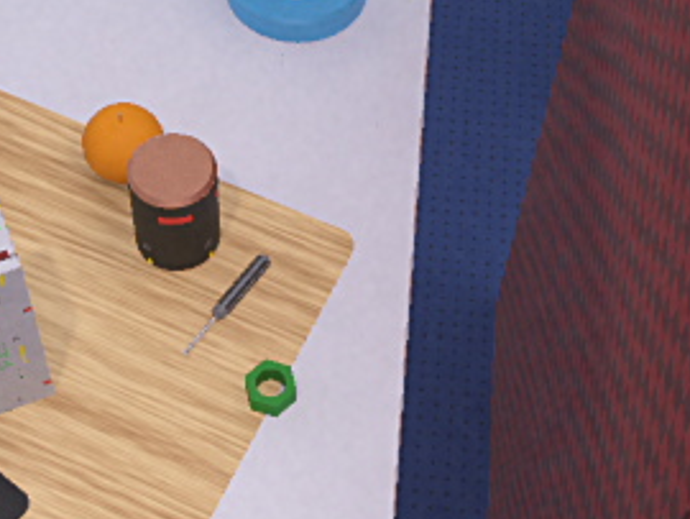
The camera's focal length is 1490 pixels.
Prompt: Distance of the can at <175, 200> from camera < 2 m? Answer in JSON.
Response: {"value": true}

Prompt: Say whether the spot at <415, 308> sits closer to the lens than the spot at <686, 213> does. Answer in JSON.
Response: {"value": false}

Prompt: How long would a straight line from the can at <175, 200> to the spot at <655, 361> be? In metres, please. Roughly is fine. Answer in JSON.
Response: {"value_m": 0.4}

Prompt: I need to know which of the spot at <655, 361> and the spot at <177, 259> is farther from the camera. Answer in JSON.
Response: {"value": "spot at <177, 259>"}

